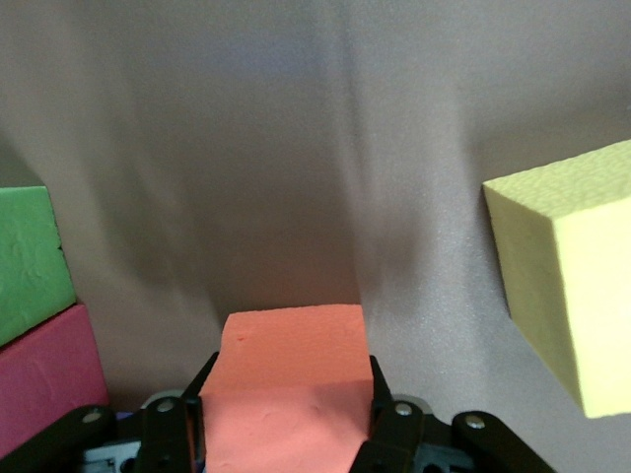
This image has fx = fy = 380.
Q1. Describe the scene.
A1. A black gripper at the bottom holds an orange-pink foam-like block above a plain grey surface. A green block and a deep pink block are at the left edge, and a pale yellow block is at the right. Soft shadows fall across the surface.

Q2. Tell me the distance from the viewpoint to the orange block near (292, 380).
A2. 124 mm

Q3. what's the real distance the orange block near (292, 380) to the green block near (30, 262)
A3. 127 mm

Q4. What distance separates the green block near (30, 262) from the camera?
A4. 163 mm

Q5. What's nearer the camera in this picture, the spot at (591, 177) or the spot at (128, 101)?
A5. the spot at (591, 177)

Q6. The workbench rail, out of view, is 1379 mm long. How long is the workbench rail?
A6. The workbench rail is 1379 mm long.

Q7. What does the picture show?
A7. A wrist-camera view of a black gripper holding an orange-pink block, with green, deep pink and pale yellow blocks around it on a grey surface.

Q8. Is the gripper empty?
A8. No, it's holding a block.

